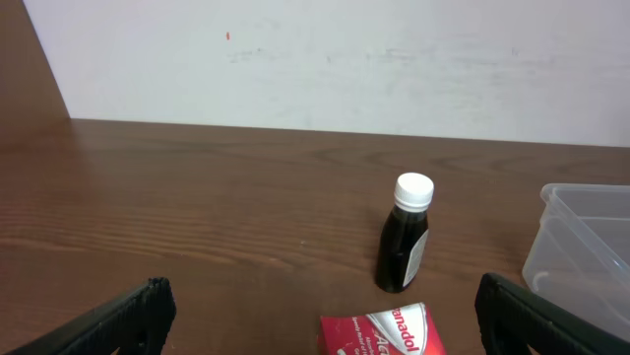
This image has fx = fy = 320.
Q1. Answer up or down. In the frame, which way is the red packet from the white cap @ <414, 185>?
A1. down

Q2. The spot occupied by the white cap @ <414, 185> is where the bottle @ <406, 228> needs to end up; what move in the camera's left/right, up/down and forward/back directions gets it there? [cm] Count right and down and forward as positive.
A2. 0.4, -3.6, -1.1

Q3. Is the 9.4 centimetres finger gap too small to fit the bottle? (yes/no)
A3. No

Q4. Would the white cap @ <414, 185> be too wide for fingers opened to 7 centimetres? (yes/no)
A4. No

